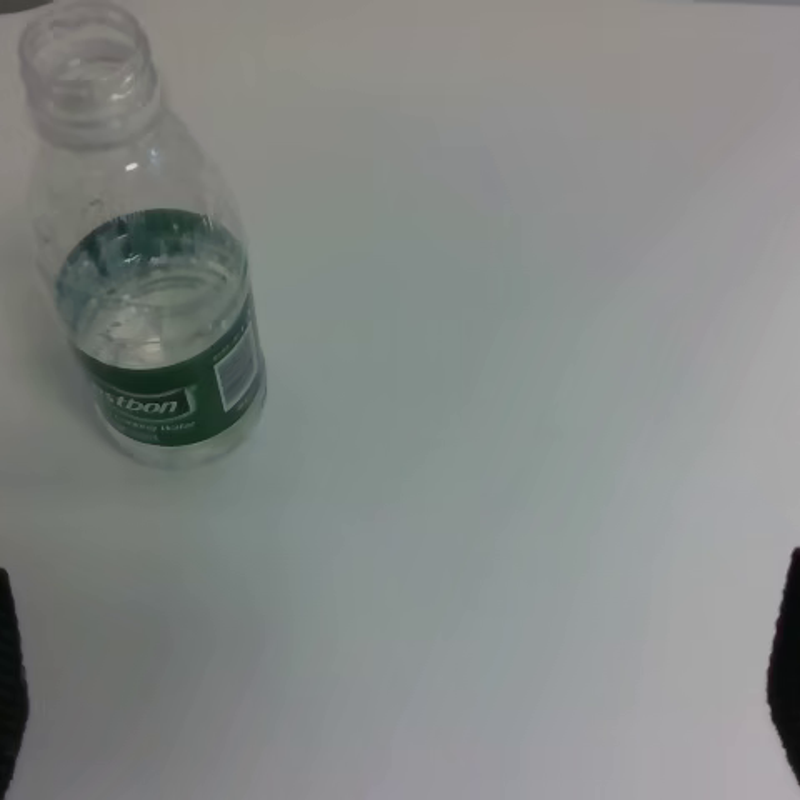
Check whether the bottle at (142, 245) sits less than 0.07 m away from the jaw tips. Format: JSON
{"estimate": false}
